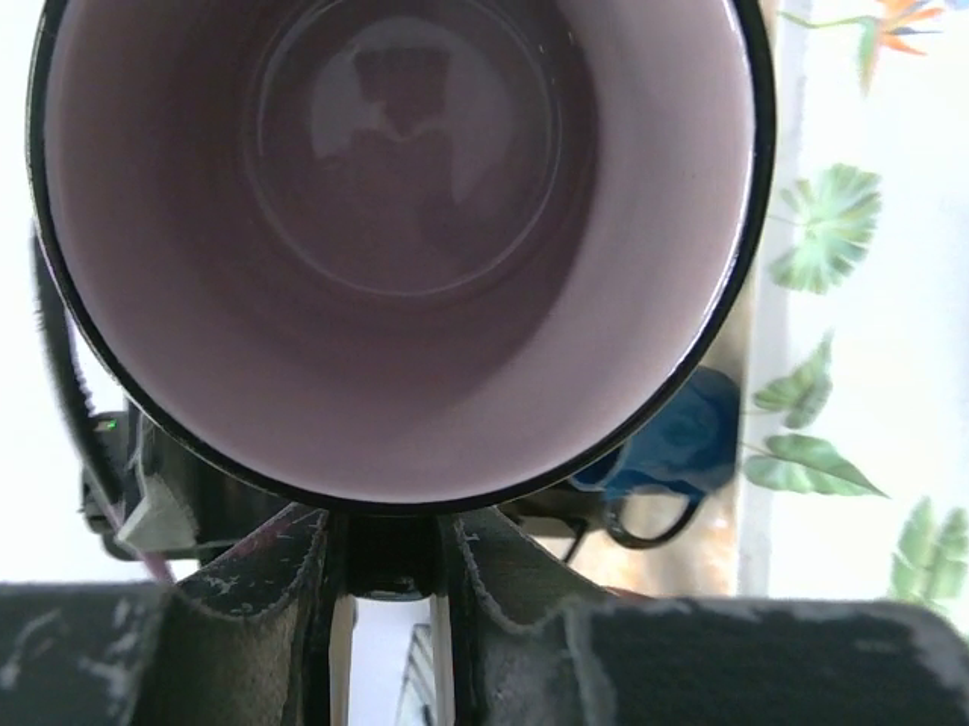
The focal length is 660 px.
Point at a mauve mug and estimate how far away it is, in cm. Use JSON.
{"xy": [401, 204], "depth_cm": 14.3}
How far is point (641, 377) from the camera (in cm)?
9.3
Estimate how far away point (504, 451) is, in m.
0.10
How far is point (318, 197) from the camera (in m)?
0.14
